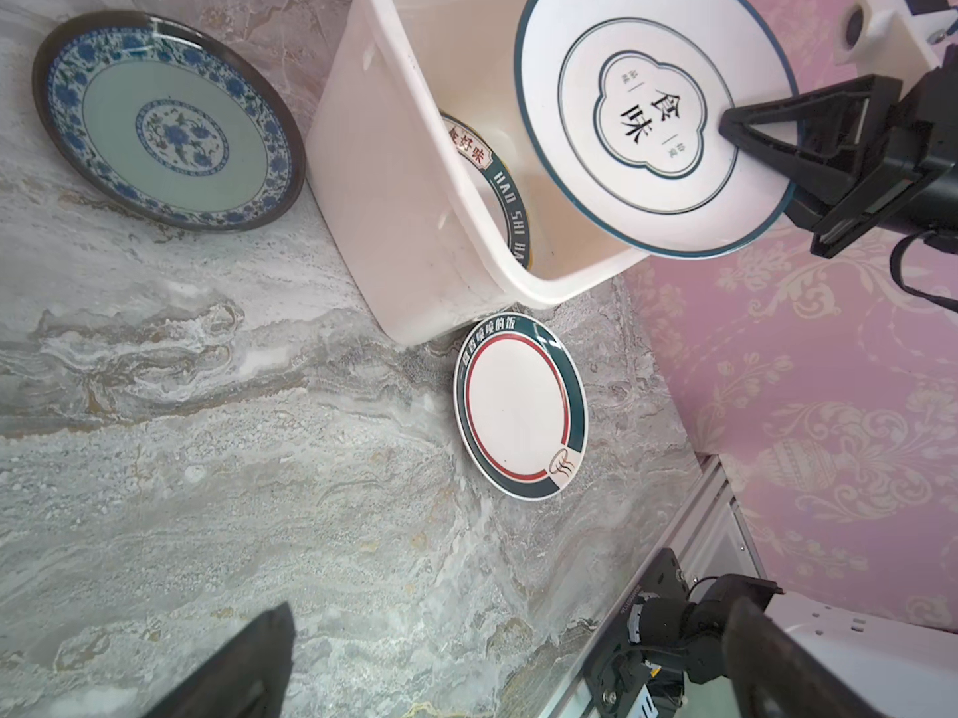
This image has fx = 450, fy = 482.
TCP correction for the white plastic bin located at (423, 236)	50 mm to the left; 34 mm up
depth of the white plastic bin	283 mm
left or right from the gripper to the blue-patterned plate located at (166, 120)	Left
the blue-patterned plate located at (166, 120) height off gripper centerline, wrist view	96 mm up
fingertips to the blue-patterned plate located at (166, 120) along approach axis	298 mm
